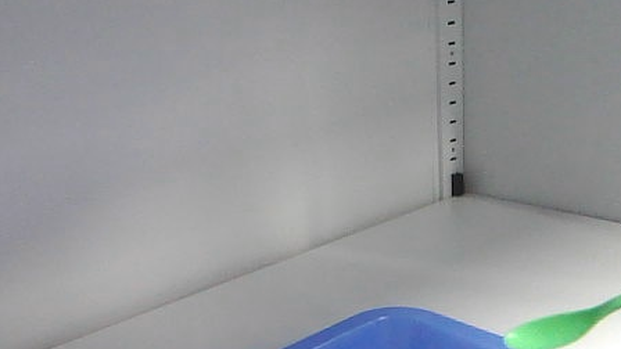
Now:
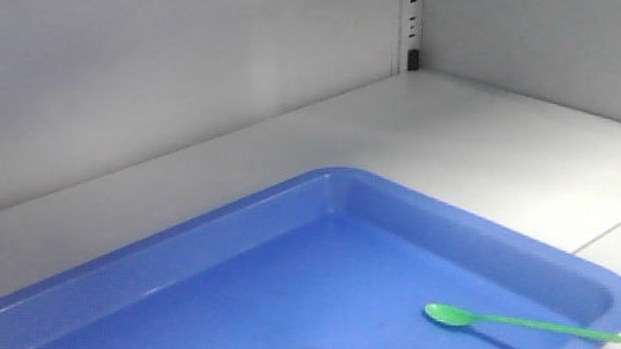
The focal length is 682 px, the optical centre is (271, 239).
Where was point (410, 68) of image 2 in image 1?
[455, 193]
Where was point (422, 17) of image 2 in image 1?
[463, 138]
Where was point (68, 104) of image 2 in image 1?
[70, 245]
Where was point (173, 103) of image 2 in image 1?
[193, 239]
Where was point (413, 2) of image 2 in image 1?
[453, 122]
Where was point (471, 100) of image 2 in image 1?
[532, 225]
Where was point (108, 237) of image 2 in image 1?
out of view
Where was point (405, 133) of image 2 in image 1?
[463, 264]
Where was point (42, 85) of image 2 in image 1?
[40, 224]
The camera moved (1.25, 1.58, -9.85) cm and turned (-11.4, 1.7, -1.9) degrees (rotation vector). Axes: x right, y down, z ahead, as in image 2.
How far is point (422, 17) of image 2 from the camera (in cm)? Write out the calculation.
Match in image 1: (463, 138)
Lens distortion: small
Corrected for the turn = (463, 138) rotated by (11.4, -1.7, 1.9) degrees = (456, 1)
Shift in x = 456 − 422 = 34 px
Pixels from centre = 456 − 271 = 185 px
Depth = (focal length × move right − pixels from centre × move ahead) / shift = (682 × 1.25 − 185 × (-9.85)) / 34 = (852.5 − (-1822.25)) / 34 = 2674.75 / 34 = 78.7 cm
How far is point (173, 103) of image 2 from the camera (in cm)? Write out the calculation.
Match in image 1: (193, 239)
Lens distortion: small
Corrected for the turn = (193, 239) rotated by (11.4, -1.7, 1.9) degrees = (173, 98)
Shift in y = 98 − 103 = -5 px, too small to triangulate
Depth ≈ 65.1 cm
